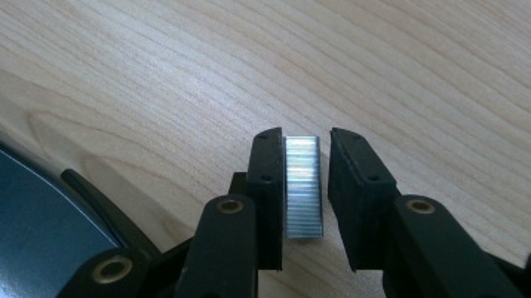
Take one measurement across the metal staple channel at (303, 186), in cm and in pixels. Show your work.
Actual size ≈ 2.9 cm
Edge pixels: (303, 136), (304, 237)
Apparent size = √((304 − 303)² + (237 − 136)²) = 101 px
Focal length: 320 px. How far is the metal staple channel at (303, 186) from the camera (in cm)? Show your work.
Depth = focal length × actual size / apparent size = 320 × 2.9 / 101 = 9.2 cm
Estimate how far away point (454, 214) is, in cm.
11.9
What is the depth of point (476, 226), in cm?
11.9
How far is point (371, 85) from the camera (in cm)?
13.0
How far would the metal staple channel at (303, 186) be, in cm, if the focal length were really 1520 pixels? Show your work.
Depth = focal length × actual size / apparent size = 1520 × 2.9 / 101 = 43.6 cm
